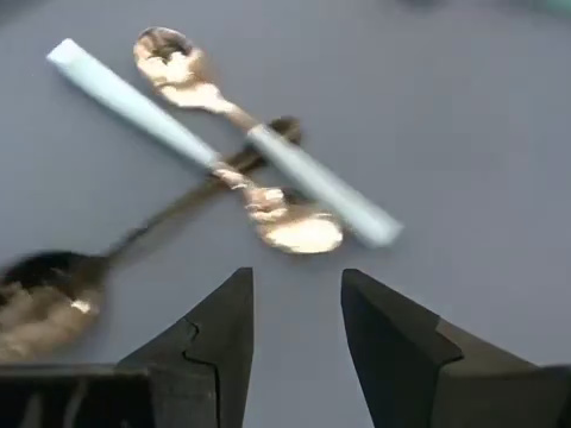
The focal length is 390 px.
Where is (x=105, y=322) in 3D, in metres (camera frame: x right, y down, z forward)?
(-0.080, 0.048, 0.166)

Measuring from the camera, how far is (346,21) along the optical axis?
0.232 meters

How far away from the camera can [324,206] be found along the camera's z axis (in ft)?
0.659

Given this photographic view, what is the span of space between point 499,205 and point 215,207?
0.554ft

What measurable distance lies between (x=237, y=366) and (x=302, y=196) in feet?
0.435

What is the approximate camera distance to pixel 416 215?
220mm

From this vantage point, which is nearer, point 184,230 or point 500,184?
point 184,230

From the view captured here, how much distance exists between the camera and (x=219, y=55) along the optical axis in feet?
0.675

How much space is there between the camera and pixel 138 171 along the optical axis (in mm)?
182

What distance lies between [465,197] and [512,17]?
0.139 m

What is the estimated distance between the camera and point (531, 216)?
0.793 feet

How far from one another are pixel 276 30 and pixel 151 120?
91mm

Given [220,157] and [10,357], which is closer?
[10,357]

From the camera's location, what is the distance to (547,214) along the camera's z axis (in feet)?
0.806

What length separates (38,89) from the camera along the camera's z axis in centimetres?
17.6

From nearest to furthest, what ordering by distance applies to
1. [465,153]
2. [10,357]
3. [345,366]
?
[10,357] → [345,366] → [465,153]

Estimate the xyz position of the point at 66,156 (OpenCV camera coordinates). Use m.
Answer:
(-0.103, -0.027, 0.174)
